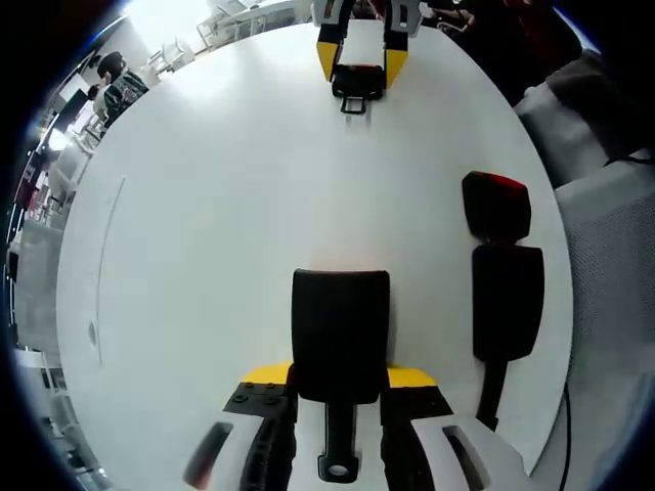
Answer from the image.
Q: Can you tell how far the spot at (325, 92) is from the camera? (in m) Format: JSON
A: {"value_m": 0.174}
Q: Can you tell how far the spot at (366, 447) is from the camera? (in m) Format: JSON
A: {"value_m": 0.112}
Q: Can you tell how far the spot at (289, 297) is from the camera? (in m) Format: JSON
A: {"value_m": 0.137}
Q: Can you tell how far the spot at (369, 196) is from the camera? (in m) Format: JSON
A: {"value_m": 0.146}
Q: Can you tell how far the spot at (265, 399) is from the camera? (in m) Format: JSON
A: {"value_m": 0.067}
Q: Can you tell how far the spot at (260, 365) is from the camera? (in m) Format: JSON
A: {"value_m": 0.129}
